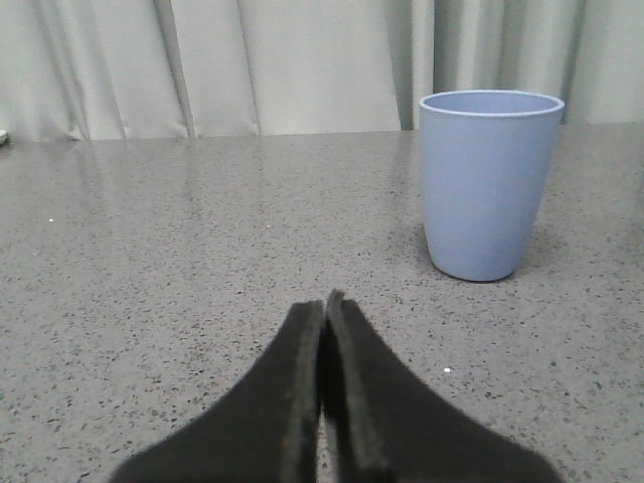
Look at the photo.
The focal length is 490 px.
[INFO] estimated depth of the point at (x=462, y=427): 6.8 centimeters
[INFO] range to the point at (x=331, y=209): 42.0 centimeters
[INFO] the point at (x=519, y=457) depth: 6.1 centimeters
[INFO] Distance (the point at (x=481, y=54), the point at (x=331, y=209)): 38.0 centimeters
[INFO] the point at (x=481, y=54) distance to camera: 66.2 centimeters
